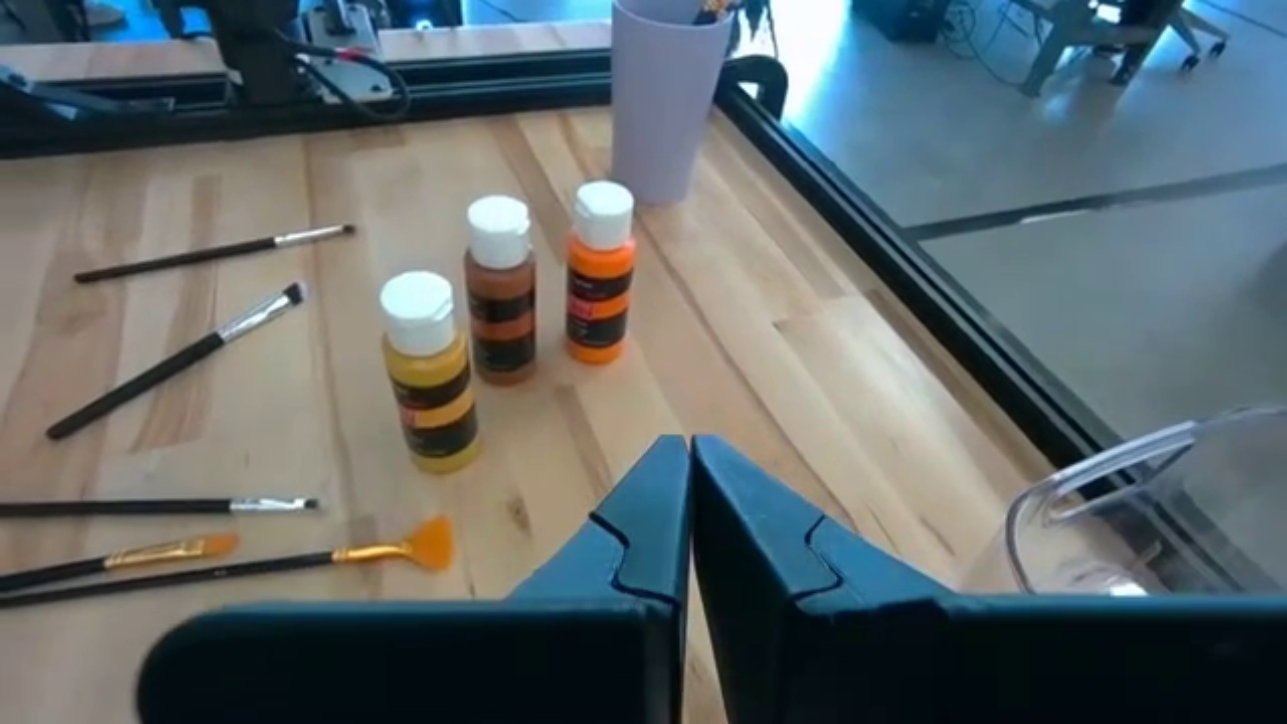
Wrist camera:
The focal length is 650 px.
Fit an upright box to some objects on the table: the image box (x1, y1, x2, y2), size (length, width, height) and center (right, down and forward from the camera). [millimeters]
yellow paint bottle: [380, 272, 479, 475], [31, 28, 99], [-89, 12, 279] mm

